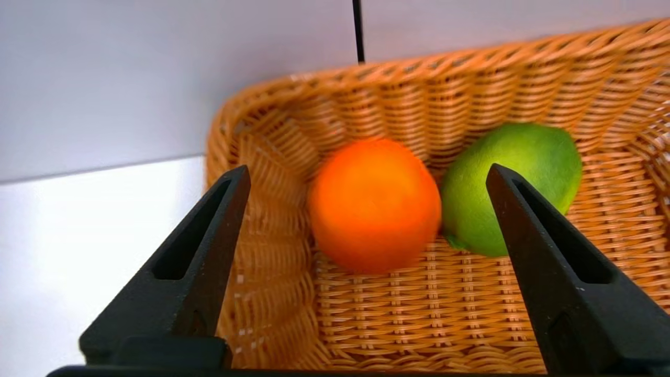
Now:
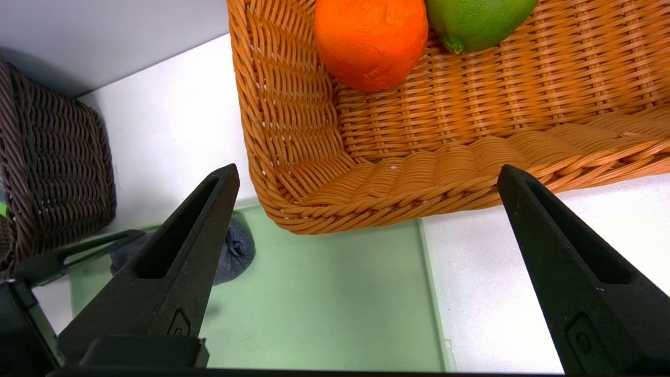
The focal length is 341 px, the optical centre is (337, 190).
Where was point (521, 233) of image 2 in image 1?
on the gripper
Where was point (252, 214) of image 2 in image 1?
out of view
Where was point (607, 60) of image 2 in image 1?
hidden
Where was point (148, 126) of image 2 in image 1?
[53, 251]
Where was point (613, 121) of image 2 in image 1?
hidden
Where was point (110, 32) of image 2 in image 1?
[29, 143]
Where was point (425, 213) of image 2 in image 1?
out of view
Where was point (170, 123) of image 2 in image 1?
[88, 253]
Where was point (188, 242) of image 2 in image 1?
on the gripper
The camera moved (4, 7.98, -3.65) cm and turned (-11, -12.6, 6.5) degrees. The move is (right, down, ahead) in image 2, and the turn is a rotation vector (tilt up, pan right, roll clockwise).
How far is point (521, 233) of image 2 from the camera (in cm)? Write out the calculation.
In image 1: it moves with the camera, so can't triangulate
Estimated depth ≈ 10.2 cm
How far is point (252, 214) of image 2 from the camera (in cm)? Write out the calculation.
In image 1: out of view, so can't triangulate
Estimated depth ≈ 30.5 cm
